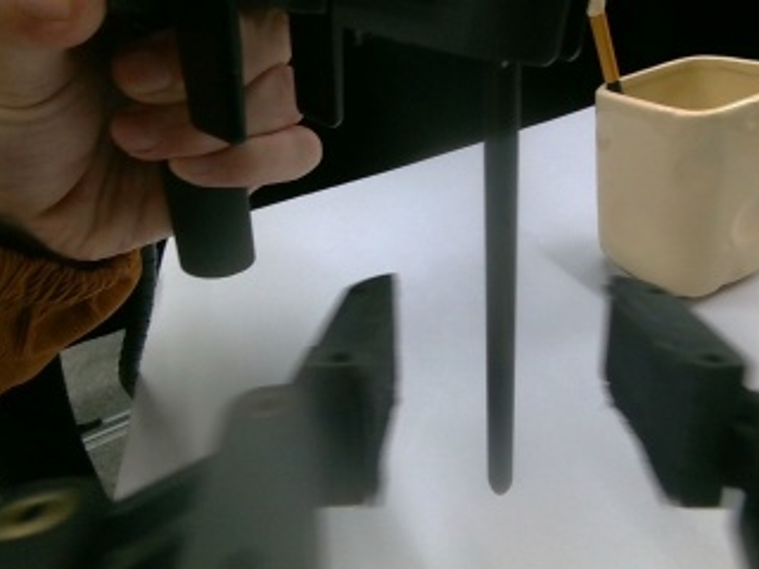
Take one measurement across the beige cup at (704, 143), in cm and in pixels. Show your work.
Real size ≈ 13.5 cm
Edges: (704, 58), (704, 292)
Size in the image = 292 - 58 = 234 px
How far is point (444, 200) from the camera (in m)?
0.46
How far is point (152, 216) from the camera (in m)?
0.17
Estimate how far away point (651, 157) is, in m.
0.26
